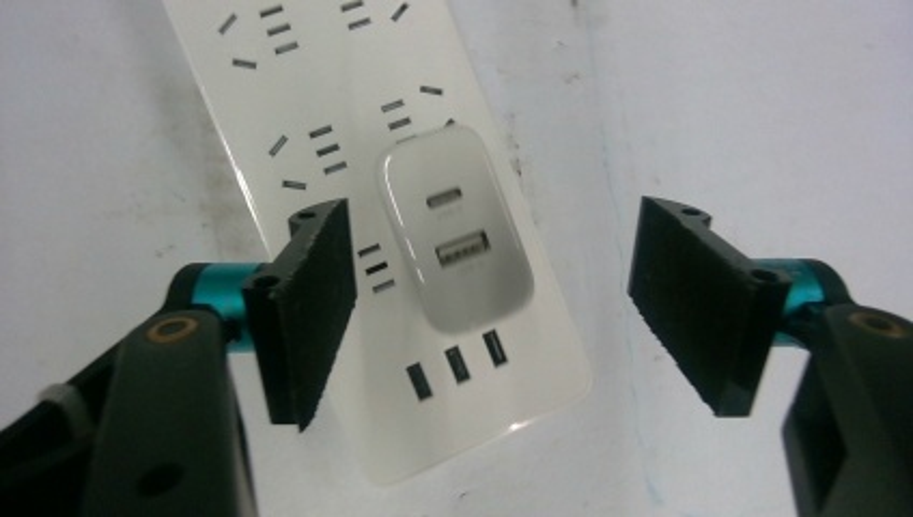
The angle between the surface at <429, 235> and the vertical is 90°.
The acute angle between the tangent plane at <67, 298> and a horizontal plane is 0°.
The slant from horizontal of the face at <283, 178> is 1°.
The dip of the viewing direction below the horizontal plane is 82°.
